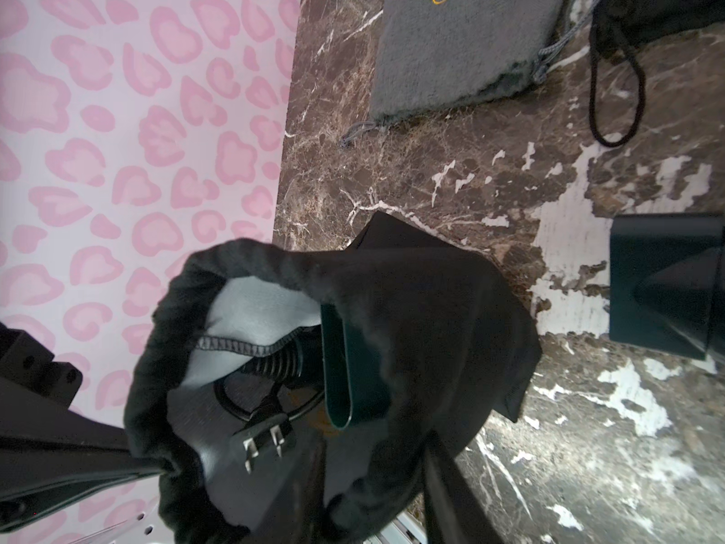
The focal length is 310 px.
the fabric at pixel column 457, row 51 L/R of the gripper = right
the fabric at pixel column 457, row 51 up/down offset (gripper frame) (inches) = up 5.2
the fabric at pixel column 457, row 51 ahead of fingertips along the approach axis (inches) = 10.7
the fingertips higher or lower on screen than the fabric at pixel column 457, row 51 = lower
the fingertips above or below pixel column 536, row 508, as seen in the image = above
